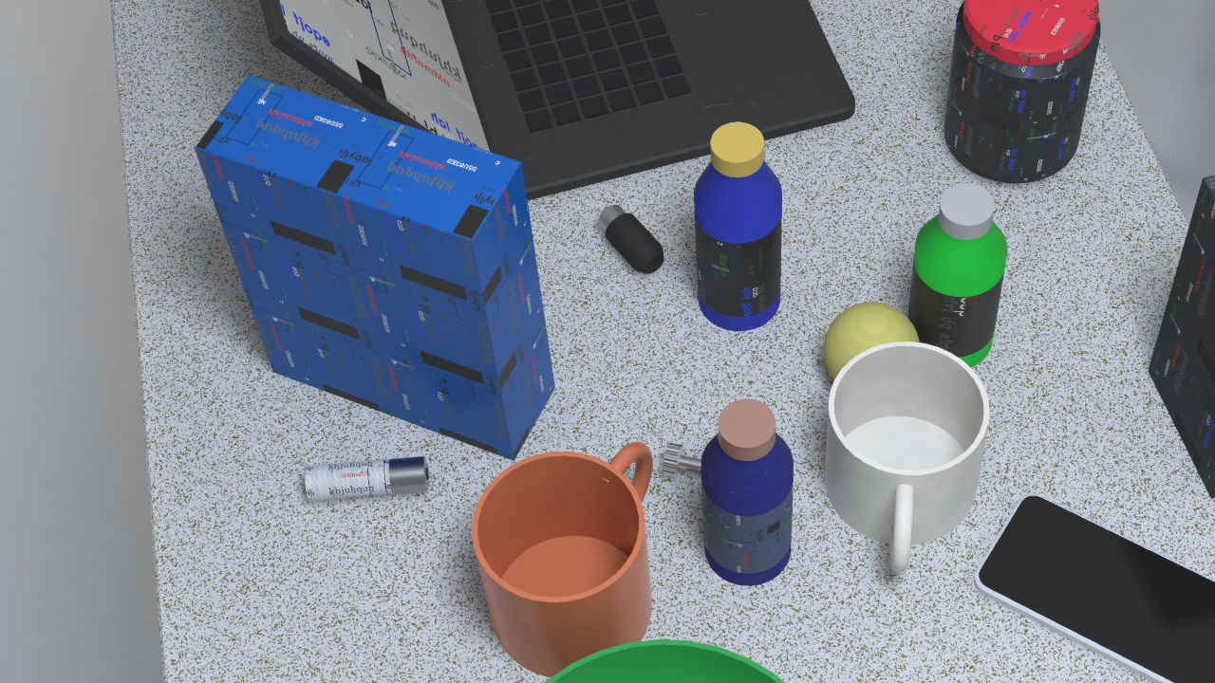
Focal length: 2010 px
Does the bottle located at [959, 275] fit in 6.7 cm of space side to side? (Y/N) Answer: Y
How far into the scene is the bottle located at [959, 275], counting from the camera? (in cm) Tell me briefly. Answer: Depth: 113.3 cm.
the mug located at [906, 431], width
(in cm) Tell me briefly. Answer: Looks like 8.4 cm.
